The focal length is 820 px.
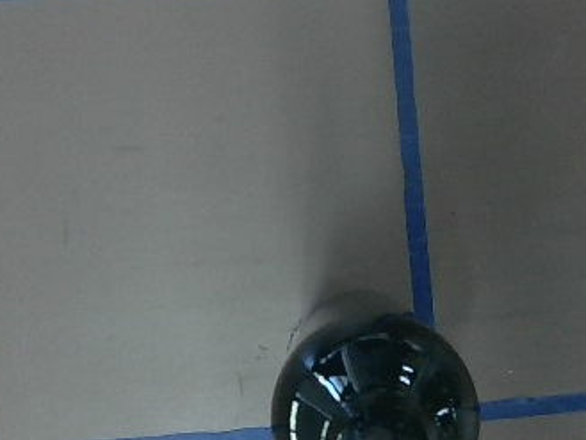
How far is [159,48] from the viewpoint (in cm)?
43.4

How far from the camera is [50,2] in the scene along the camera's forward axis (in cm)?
43.7

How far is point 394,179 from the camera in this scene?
428 millimetres

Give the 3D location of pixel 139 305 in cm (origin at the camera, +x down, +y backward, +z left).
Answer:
(4.5, -43.4, 7.9)

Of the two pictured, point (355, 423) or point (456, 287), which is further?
point (456, 287)

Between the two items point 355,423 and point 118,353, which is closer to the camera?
point 355,423

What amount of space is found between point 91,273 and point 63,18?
0.430 feet

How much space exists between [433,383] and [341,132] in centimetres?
18.9

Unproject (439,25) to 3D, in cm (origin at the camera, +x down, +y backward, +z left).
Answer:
(-10.0, -42.8, -7.6)

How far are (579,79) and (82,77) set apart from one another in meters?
0.257

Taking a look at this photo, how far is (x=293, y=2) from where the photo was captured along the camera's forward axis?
43.1cm

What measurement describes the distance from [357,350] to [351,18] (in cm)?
21.6

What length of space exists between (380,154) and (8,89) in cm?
19.4

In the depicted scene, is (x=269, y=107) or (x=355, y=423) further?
(x=269, y=107)

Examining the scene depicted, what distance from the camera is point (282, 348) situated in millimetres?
430

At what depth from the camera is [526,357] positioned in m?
0.424

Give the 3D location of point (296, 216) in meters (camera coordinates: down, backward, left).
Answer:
(-0.002, -0.430, -0.002)

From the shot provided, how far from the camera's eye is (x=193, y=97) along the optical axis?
433 mm

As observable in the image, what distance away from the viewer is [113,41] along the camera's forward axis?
0.435 meters

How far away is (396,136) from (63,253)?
0.183m

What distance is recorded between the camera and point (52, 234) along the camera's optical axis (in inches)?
17.17
